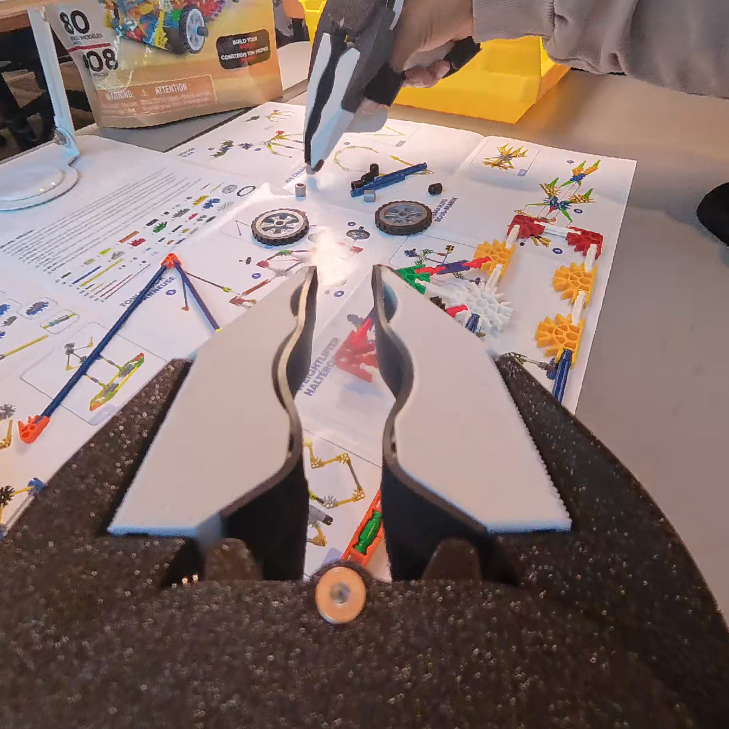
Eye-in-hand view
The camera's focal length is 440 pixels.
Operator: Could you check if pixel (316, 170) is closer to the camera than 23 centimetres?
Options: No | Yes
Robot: No
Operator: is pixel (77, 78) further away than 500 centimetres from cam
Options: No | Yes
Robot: No
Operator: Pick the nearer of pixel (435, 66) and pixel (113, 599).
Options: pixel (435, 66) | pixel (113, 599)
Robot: pixel (113, 599)
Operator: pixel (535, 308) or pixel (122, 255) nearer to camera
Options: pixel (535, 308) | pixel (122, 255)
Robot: pixel (535, 308)
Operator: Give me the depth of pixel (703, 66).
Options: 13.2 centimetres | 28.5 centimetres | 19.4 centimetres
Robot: 28.5 centimetres
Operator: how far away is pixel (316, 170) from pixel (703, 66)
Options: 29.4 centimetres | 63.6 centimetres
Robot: 29.4 centimetres
